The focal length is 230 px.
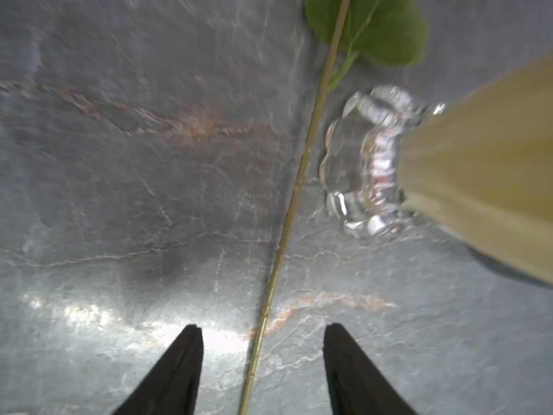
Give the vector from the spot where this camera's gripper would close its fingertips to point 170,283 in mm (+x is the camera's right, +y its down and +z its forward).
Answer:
(-46, -14, 18)

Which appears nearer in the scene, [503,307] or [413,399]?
[413,399]

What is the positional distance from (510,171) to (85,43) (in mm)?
154

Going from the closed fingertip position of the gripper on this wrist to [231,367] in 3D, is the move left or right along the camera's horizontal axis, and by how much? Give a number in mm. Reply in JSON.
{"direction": "left", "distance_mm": 20}

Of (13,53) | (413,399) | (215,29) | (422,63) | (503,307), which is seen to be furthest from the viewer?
(503,307)

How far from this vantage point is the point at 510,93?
78mm

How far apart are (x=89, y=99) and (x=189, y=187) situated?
52 mm

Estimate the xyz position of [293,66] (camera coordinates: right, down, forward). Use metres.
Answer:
(0.009, -0.071, 0.125)

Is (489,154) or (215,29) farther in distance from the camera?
(215,29)

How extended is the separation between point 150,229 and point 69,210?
32 millimetres

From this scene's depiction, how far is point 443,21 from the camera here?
0.554ft

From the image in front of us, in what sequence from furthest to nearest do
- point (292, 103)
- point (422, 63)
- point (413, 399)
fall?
1. point (413, 399)
2. point (422, 63)
3. point (292, 103)

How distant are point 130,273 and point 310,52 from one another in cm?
14.1

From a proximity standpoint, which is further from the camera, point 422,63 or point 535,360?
point 535,360

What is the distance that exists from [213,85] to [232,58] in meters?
0.016

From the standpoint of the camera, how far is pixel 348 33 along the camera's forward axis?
12.2cm

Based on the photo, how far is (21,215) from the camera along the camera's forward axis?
85 millimetres

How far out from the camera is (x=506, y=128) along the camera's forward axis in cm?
7.5

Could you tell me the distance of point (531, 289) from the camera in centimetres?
28.9

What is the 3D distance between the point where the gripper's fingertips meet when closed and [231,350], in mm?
50

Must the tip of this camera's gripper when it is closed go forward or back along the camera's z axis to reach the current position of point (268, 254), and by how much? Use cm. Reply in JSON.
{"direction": "forward", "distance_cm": 3.9}

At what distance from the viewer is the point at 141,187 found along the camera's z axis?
0.334 feet

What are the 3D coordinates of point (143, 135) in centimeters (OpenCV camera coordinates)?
(-5.9, -3.0, 9.9)

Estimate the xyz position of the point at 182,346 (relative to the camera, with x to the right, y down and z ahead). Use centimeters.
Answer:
(-3.4, 4.6, 8.1)

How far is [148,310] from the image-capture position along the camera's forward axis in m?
0.110

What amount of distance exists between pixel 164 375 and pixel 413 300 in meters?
0.195

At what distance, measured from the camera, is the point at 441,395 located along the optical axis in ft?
0.780
